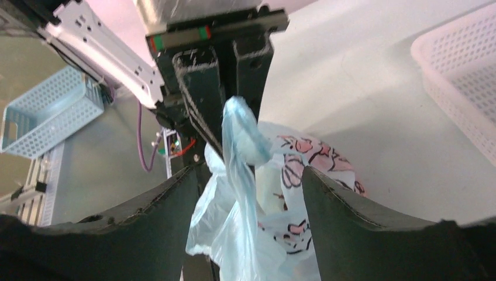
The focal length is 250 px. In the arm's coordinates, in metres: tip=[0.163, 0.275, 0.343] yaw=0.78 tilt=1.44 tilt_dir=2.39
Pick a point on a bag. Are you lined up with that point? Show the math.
Bag: at (252, 235)
Going straight down, the gripper lands at: (282, 216)
Gap right in the picture ≈ -0.018 m
Gap up in the picture ≈ -0.023 m
Picture right, in the arm's axes = (cos(yaw), sin(yaw)) = (cos(0.78), sin(0.78)) = (0.711, 0.703)
Picture up, in the arm's axes = (-sin(yaw), cos(yaw)) = (-0.703, 0.711)
Move = gap right × picture right + gap up × picture up = -0.018 × (0.711, 0.703) + (-0.023) × (-0.703, 0.711) = (0.003, -0.029) m
Goal = tip + move = (0.163, 0.275) + (0.003, -0.029) = (0.166, 0.246) m
Distance to move = √(0.003² + (-0.029)²) = 0.029 m
Lined up (within 0.02 m)? 0.029 ≥ 0.02, so no
